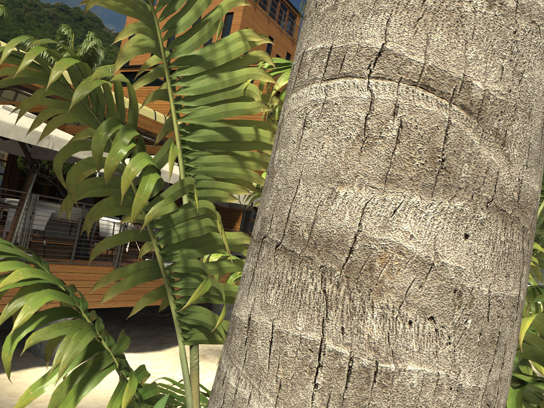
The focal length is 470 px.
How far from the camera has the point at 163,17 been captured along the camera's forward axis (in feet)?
6.49

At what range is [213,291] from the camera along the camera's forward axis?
6.65 ft

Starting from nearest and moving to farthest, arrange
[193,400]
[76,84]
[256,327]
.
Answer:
[256,327]
[76,84]
[193,400]

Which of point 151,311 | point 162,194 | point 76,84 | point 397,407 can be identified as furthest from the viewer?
point 151,311

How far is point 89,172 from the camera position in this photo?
221cm

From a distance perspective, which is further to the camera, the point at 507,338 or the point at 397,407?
the point at 507,338

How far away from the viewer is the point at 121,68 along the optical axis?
20.4 meters

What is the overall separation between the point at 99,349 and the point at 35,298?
367mm

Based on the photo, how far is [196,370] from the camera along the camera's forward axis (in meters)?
2.09

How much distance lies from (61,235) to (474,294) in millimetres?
12871

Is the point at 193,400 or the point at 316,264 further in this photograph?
the point at 193,400

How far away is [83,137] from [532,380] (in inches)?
80.1

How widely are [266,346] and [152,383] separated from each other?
6.66 ft

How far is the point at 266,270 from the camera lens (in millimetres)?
614

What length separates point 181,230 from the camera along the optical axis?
6.43 ft

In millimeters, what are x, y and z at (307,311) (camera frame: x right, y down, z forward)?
(42, 137, 555)

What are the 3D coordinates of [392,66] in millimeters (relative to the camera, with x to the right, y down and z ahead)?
(148, -157, 576)

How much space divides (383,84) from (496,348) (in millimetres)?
340

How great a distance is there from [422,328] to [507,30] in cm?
38

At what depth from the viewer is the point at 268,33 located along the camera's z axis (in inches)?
1211

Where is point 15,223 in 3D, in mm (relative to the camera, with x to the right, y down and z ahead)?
(-3759, 424, 6907)

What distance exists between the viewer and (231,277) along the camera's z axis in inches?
163
